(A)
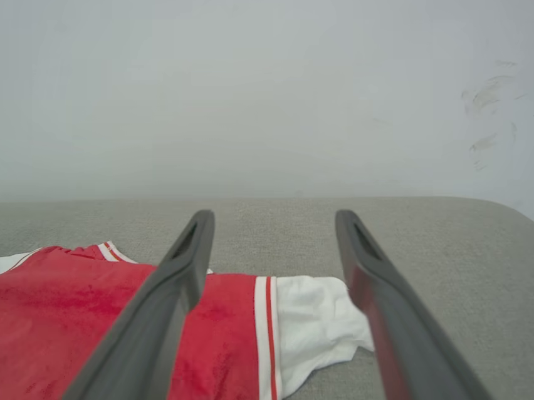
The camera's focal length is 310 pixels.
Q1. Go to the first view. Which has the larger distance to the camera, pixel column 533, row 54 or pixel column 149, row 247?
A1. pixel column 533, row 54

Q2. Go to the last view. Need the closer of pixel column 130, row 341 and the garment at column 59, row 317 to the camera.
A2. pixel column 130, row 341

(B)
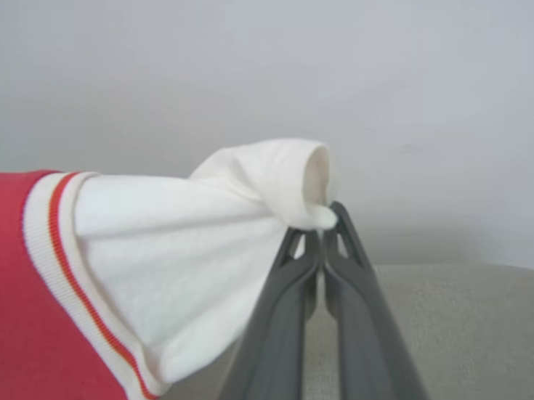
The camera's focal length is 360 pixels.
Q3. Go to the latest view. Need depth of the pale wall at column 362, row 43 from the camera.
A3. 35.0 cm

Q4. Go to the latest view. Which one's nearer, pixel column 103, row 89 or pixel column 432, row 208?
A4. pixel column 103, row 89

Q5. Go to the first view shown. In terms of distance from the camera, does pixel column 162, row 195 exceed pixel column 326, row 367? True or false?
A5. true

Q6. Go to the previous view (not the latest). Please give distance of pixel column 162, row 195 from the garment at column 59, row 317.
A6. 45.1 cm

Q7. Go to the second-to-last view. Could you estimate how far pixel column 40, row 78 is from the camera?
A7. 56.9 cm

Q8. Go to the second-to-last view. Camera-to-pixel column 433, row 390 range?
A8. 5.4 cm

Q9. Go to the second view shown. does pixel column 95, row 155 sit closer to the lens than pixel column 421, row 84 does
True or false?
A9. false

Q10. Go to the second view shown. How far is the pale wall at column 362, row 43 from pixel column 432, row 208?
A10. 27.0 cm

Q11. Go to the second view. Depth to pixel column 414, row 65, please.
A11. 35.8 cm

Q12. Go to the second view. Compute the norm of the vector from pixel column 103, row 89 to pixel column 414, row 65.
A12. 34.7 cm

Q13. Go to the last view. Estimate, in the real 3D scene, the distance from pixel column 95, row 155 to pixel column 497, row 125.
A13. 51.0 cm

